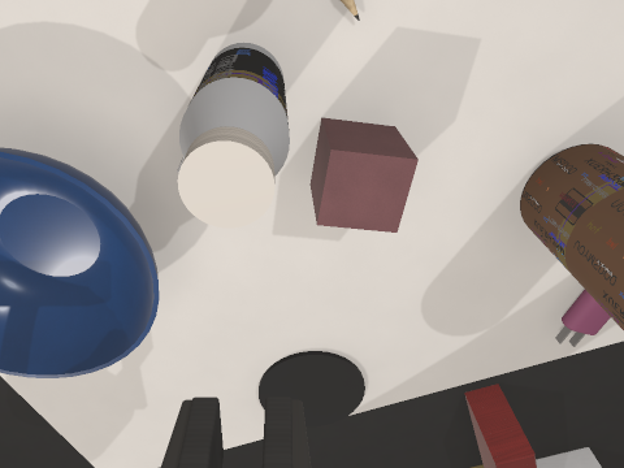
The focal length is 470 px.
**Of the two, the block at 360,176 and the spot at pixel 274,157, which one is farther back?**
The block at 360,176.

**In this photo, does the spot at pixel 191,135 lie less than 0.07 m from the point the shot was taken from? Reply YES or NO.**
NO.

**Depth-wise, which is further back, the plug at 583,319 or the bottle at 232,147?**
The plug.

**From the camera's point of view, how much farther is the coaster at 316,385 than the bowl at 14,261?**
Approximately 0.082 m.

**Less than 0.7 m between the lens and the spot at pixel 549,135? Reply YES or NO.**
YES.

